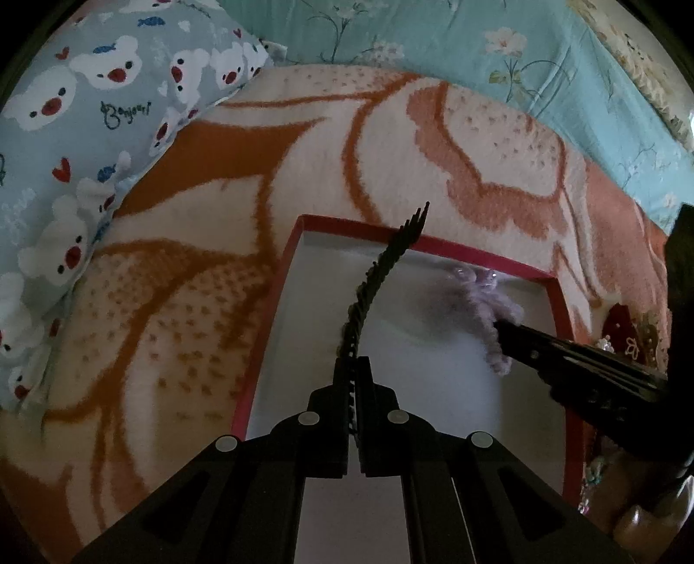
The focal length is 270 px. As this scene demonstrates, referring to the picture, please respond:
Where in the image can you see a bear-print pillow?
[78,143]

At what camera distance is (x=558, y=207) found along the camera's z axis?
259 millimetres

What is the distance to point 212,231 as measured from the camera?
0.182 meters

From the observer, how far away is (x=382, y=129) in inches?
9.76

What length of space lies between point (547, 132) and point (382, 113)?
24.5cm

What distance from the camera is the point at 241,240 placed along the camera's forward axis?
0.182 m

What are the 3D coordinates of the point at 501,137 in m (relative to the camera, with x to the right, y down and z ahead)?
(0.199, -0.209, 0.266)

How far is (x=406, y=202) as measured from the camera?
219 millimetres

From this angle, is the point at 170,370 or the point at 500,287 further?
the point at 500,287

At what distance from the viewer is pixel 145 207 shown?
0.183 meters

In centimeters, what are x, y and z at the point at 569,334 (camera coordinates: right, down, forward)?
(16.9, 2.8, 15.5)

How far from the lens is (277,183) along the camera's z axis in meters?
0.211

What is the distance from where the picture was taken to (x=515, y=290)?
182mm

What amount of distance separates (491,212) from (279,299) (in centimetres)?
21.2

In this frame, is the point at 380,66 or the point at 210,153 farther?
the point at 380,66

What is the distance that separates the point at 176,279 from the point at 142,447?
11.5 cm

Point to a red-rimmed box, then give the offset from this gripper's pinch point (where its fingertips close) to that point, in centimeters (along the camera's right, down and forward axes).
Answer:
[281,277], offset (-4.0, -4.6, 2.4)

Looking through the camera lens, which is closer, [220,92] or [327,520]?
[327,520]

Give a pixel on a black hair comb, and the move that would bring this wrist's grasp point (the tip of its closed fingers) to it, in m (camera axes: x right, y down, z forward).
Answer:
(382, 269), offset (0.019, -0.051, 0.021)

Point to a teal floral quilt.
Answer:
(477,48)

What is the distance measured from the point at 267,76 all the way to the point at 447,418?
437mm
